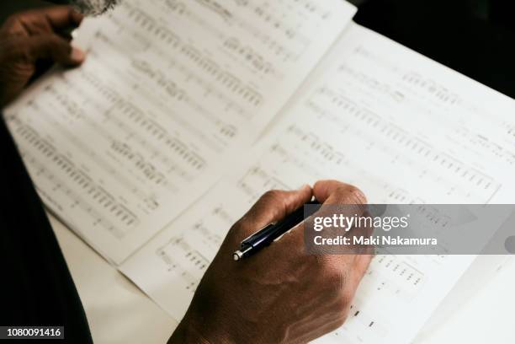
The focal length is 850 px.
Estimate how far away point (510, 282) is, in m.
0.62
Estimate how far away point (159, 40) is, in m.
0.80
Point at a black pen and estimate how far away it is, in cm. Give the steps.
Position in the image: (273, 231)
Opposite edges: (232, 256), (319, 203)
Apparent span = sqrt((319 - 232)**2 + (256 - 203)**2) = 102 px
Actual span ~ 7.2 cm
Depth = focal length * actual span / apparent span = 850 * 7.2 / 102 = 60.0 cm
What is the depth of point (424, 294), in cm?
61.7
